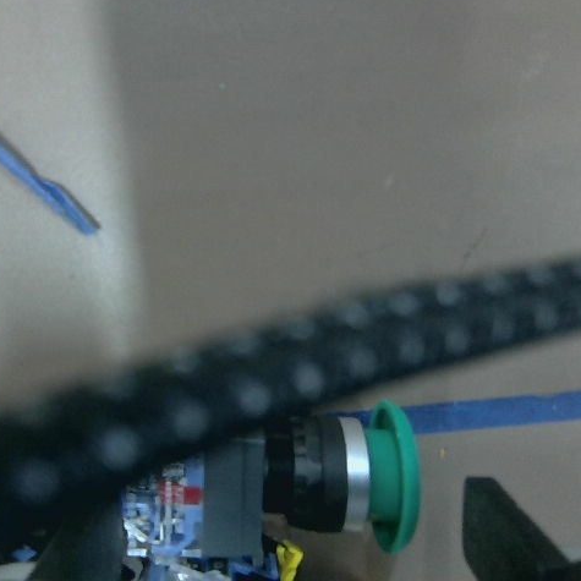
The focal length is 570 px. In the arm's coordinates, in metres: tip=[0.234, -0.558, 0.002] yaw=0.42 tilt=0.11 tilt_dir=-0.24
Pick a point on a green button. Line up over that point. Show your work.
Green button: at (385, 477)
Where the gripper would land: (285, 493)
Gap right in the image ≈ 0.022 m
Gap up in the image ≈ 0.014 m
Image right, in the arm's axes = (cos(yaw), sin(yaw)) = (cos(0.42), sin(0.42)) = (0.913, 0.408)
Image up, in the arm's axes = (-sin(yaw), cos(yaw)) = (-0.408, 0.913)
Move = gap right × image right + gap up × image up = 0.022 × (0.913, 0.408) + 0.014 × (-0.408, 0.913) = (0.014, 0.022) m
Goal = tip + move = (0.234, -0.558) + (0.014, 0.022) = (0.248, -0.536) m
Distance to move = √(0.014² + 0.022²) = 0.026 m
Already lined up (within 0.02 m)? 0.026 ≥ 0.02, so no
